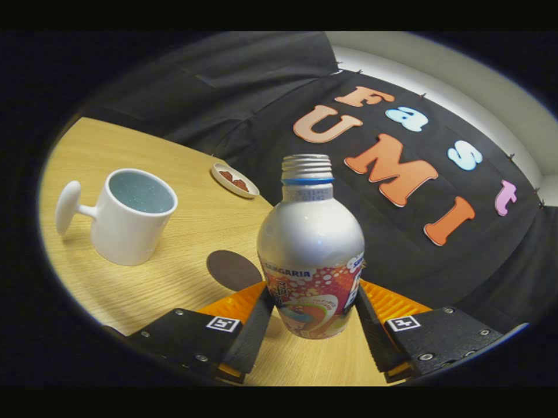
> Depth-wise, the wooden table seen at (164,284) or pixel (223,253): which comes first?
the wooden table seen at (164,284)
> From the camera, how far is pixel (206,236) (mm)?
~300 millimeters
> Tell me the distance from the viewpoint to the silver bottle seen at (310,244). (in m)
~0.089 meters
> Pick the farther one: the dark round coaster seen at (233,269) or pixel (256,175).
pixel (256,175)
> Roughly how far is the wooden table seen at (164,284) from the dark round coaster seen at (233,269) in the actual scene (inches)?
~4.8 inches
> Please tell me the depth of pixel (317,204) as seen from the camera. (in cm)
~9.8 centimeters
